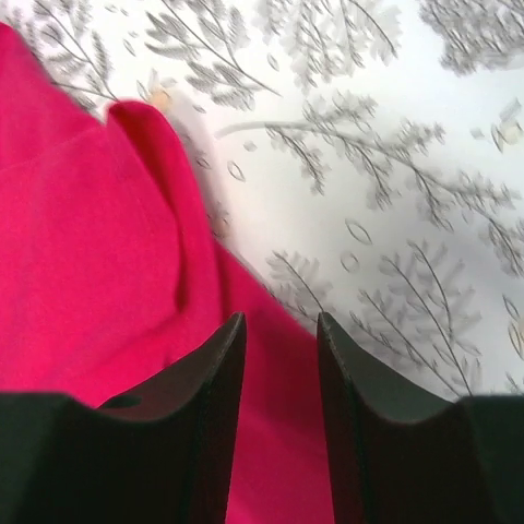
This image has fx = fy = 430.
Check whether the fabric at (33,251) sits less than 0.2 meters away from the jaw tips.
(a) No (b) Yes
b

